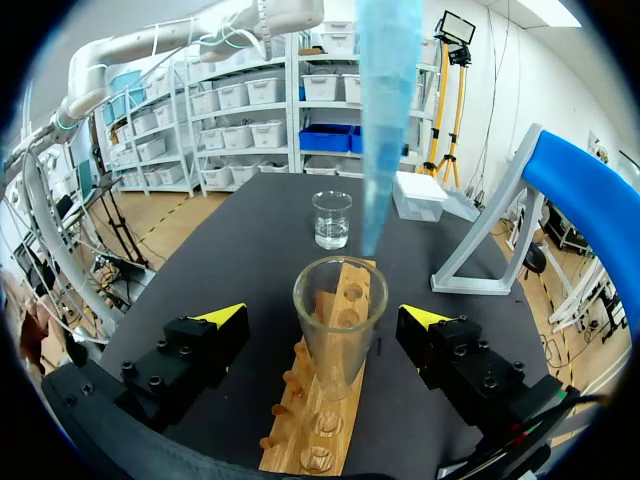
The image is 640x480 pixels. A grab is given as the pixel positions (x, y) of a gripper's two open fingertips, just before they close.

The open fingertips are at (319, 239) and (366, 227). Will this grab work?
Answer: No

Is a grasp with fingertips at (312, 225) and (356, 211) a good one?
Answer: Yes

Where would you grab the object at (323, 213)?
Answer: [[307, 215], [356, 216]]

